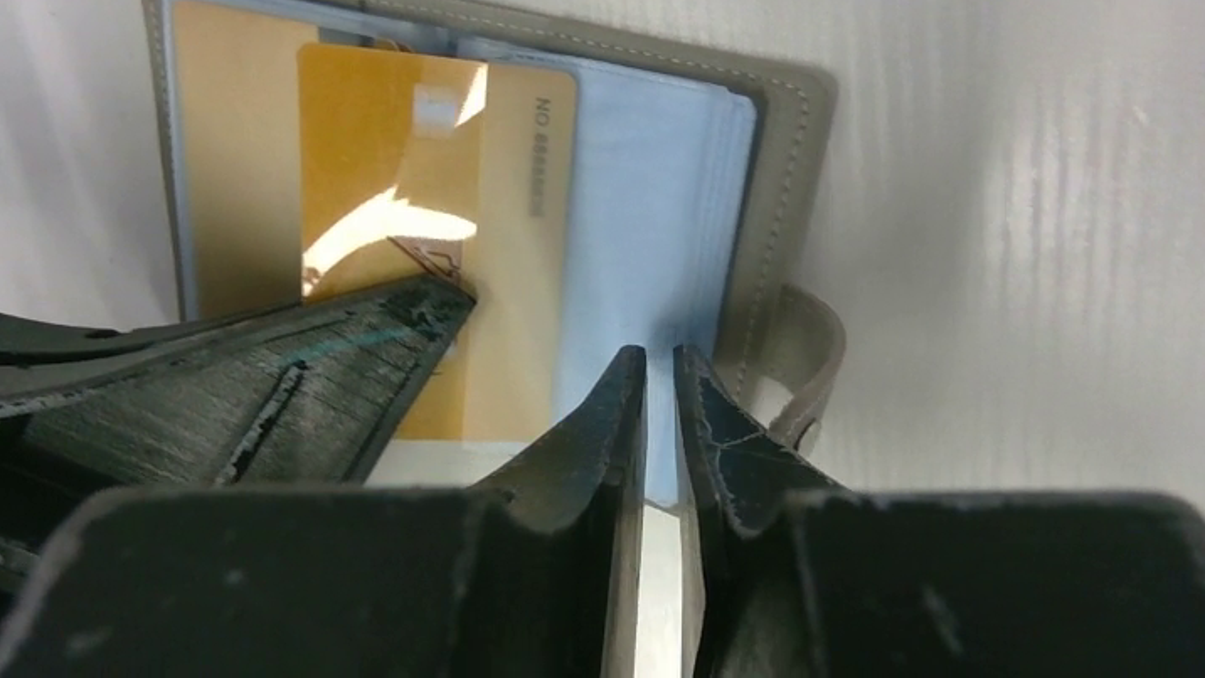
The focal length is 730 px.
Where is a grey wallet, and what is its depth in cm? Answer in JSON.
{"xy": [781, 332], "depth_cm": 14.9}
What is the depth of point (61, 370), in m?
0.142
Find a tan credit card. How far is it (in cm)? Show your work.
Location: (435, 135)
Edge pixels: (301, 237), (562, 254)
Size in the image = sqrt((562 - 301)^2 + (254 - 237)^2) = 262 px
Physical size: about 5.8 cm
Depth = focal length * physical size / size in the image = 730 * 5.8 / 262 = 16.2 cm
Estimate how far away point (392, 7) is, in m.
0.158
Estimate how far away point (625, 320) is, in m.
0.156
